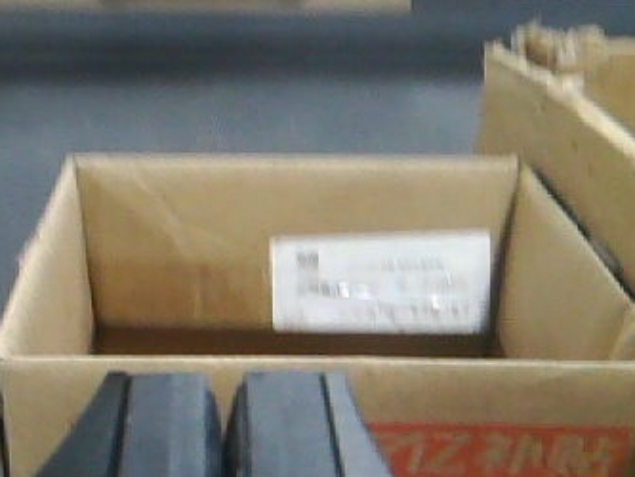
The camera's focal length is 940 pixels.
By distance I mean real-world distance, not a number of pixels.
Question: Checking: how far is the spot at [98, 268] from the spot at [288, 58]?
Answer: 23.8 inches.

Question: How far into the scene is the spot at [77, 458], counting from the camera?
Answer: 3.4 inches.

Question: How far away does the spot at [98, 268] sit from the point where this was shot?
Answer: 17.4 inches.

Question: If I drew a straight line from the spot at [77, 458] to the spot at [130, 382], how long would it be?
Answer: 0.5 inches.

